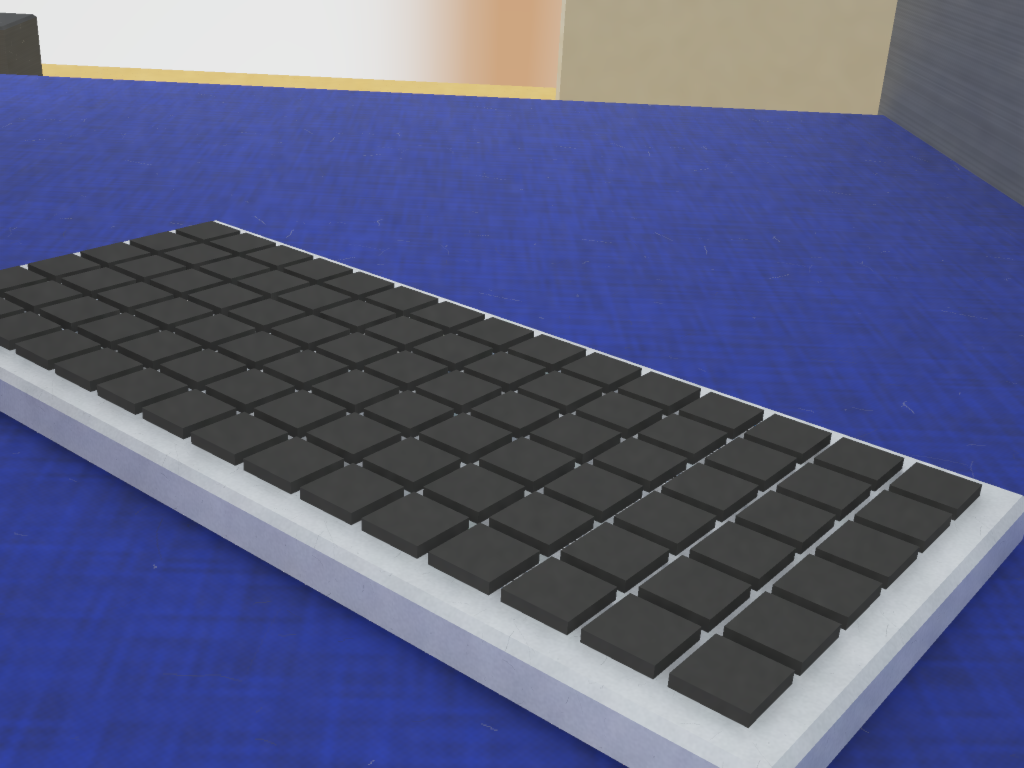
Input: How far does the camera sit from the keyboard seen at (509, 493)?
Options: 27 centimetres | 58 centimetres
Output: 27 centimetres
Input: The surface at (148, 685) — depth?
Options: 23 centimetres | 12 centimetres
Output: 23 centimetres
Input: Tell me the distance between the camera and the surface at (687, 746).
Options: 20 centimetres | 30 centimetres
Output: 20 centimetres
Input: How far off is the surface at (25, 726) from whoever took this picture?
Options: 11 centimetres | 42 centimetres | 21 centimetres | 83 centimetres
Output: 21 centimetres
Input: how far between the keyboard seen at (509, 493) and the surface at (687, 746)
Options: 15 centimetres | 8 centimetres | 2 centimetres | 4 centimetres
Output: 8 centimetres
